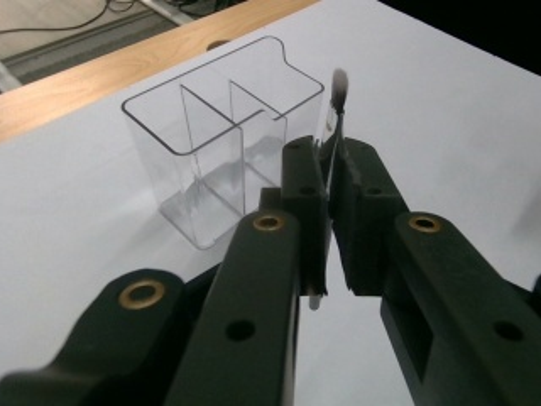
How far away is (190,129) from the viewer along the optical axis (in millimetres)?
277

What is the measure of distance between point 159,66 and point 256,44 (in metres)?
0.229

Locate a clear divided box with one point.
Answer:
[225, 144]

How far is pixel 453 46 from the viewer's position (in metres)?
0.482

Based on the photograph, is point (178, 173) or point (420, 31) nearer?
point (178, 173)

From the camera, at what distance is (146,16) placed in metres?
1.821

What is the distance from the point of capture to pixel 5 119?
0.392 metres

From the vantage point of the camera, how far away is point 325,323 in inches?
9.77

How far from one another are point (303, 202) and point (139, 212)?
24.0 cm

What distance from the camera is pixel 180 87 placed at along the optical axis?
24.7cm

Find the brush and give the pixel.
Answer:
(337, 102)

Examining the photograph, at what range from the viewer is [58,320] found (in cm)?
24.8

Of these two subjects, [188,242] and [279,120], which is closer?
[279,120]

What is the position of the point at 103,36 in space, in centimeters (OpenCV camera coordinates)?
(-73.1, -73.7, 168.6)

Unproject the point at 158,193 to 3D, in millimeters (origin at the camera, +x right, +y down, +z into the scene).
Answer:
(-81, -7, 274)

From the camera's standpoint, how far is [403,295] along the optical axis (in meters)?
0.080

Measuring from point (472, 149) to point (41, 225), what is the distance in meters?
0.391

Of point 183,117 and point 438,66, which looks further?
point 438,66

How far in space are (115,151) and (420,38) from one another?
420 millimetres
